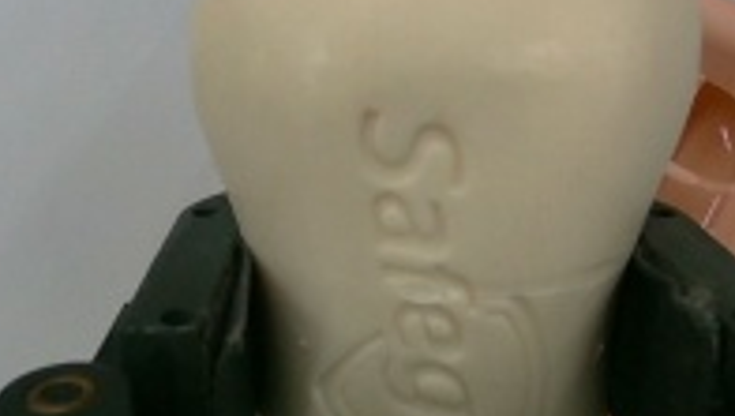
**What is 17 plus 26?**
17 plus 26 is 43.

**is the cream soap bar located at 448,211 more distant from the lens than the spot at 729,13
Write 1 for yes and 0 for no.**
0

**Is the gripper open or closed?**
Its jaws are apart, with an object between them.

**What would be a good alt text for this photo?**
A cream bar of soap with embossed lettering sits between the dark jaws of a gripper.

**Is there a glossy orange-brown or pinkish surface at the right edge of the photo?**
Yes, part of one shows along the right edge.

